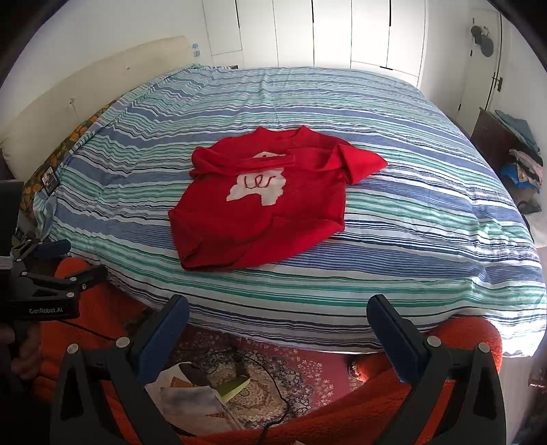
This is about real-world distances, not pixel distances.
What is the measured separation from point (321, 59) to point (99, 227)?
2567 mm

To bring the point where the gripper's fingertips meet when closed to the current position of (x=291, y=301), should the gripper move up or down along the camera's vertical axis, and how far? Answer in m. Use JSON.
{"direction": "down", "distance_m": 0.051}

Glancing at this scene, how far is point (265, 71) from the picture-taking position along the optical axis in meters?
1.274

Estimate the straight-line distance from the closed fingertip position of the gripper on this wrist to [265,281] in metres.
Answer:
0.170

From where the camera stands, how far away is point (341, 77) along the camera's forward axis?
1.097 meters

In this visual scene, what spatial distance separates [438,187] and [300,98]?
2.326 ft

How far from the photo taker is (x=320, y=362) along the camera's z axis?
2.087 feet

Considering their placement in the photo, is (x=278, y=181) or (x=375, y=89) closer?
(x=278, y=181)

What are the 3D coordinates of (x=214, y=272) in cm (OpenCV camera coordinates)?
(-9.2, 5.5, 30.3)

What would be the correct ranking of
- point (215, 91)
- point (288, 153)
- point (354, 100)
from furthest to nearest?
point (215, 91) → point (354, 100) → point (288, 153)

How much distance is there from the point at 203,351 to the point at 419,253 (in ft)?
2.360

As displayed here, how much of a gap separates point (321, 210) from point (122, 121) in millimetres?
898

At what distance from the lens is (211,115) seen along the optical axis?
2.527 feet

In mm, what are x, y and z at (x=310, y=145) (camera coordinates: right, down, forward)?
(98, -254, 556)

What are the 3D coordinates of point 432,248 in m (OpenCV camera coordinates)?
(0.304, 0.024, 0.329)

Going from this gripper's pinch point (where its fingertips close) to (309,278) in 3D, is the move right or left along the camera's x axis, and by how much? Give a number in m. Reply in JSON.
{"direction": "right", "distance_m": 0.048}

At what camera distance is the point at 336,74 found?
1141 millimetres

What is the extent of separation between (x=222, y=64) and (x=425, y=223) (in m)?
2.791

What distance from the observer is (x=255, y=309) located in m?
0.272

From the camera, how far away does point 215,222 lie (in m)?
0.390

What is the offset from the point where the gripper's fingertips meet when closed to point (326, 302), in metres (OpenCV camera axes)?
(0.066, 0.053, 0.141)

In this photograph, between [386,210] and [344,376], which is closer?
[386,210]

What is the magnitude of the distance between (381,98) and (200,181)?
99.9 cm

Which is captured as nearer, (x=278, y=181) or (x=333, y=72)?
(x=278, y=181)

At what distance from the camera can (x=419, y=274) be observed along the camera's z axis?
300mm

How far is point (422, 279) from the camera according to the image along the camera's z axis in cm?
29.2

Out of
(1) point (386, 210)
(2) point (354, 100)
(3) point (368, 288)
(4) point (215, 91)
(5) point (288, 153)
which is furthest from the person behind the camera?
(4) point (215, 91)
